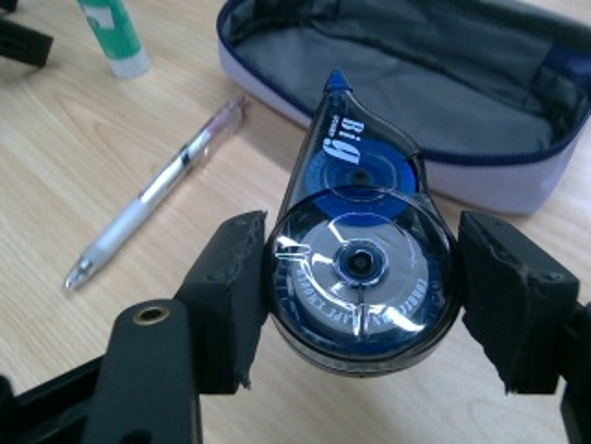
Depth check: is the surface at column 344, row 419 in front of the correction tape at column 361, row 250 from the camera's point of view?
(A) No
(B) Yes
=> A
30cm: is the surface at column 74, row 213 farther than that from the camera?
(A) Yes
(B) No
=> B
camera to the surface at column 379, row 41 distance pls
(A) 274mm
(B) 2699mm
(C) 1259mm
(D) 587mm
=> A
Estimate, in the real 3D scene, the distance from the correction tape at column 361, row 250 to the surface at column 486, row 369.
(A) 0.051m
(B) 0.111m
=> B
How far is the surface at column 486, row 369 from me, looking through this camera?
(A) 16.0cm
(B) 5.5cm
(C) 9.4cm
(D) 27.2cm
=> A
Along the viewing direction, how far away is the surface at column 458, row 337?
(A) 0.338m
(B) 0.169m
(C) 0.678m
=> B
